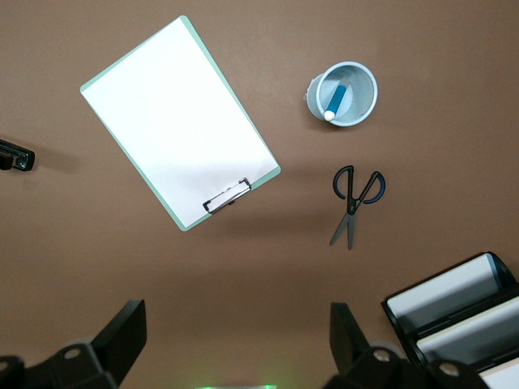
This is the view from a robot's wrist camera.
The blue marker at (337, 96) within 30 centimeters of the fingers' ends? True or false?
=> False
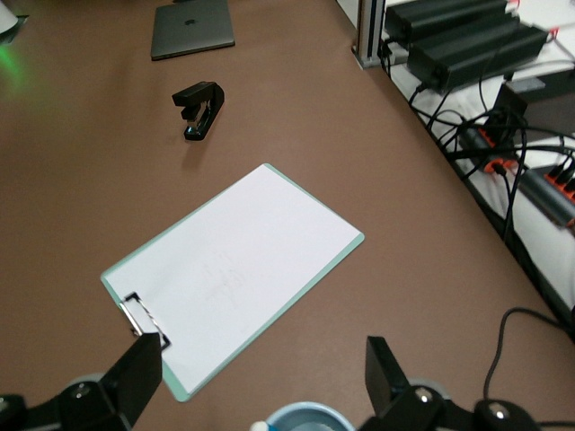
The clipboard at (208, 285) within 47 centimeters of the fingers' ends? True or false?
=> True
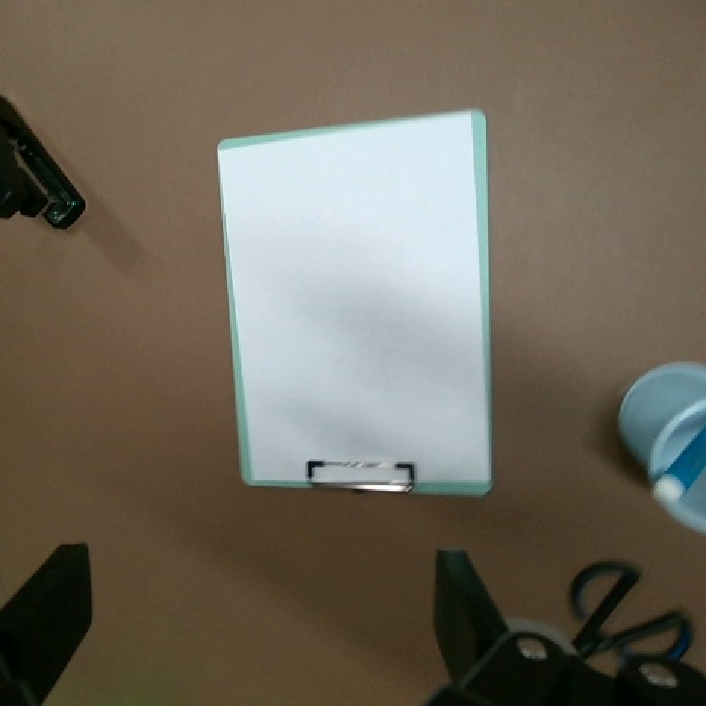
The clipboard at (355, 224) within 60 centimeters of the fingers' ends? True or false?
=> True
